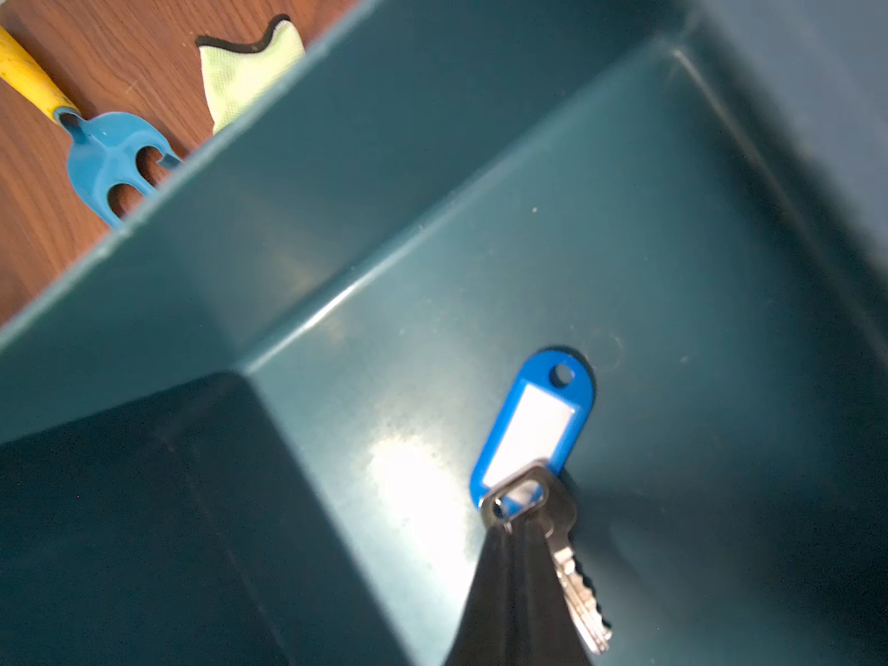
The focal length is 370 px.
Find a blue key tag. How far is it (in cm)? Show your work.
Location: (545, 410)
Opposite edges: (497, 417), (568, 453)
Size in pixels = √((568 - 497)² + (453 - 417)²) = 80 px
Real size ≈ 2.2 cm
Depth = focal length × real size / size in pixels = 370 × 2.2 / 80 = 10.2 cm
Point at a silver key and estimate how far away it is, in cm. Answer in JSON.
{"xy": [552, 509], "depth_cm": 10.4}
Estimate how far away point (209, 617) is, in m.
0.10
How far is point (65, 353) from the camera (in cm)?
7.1
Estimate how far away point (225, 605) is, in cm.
10.9
